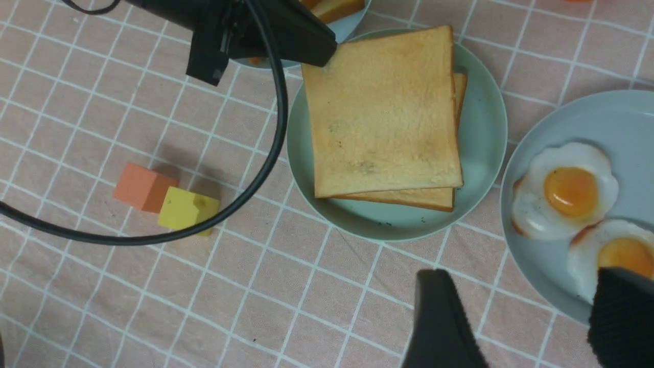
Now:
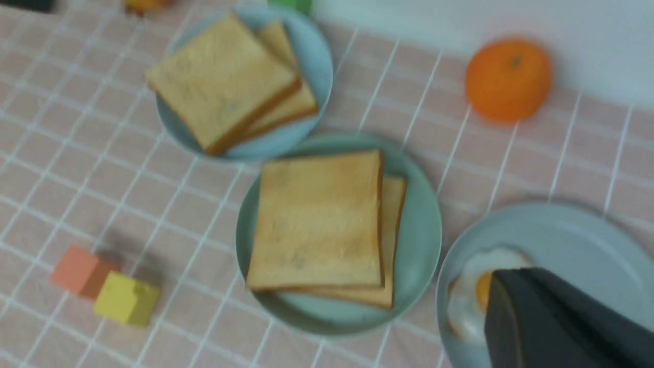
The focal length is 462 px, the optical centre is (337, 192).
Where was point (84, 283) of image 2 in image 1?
[146, 198]
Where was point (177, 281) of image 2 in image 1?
[234, 192]
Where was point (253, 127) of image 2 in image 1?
hidden
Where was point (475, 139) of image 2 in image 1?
[545, 21]
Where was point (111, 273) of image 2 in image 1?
[170, 187]
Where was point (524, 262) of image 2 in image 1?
[599, 157]
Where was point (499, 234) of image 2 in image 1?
[571, 128]
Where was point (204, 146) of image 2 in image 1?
hidden
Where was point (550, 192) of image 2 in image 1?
[632, 77]
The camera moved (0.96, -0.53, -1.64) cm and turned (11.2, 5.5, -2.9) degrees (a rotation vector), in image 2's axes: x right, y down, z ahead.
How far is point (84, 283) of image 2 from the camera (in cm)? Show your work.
Same point in image 1: (146, 198)
Lens distortion: small
Without the rotation = (146, 198) rotated by (-11.2, -5.5, 2.9) degrees = (85, 281)
Shift in y = 281 - 283 = -2 px, too small to triangulate
Depth by eye ≈ 40.7 cm
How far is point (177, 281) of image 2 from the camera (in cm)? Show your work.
Same point in image 1: (234, 192)
Lens distortion: small
Without the rotation = (234, 192) rotated by (-11.2, -5.5, 2.9) degrees = (182, 278)
Shift in x = 182 - 177 = 5 px, too small to triangulate
Depth by eye ≈ 43.8 cm
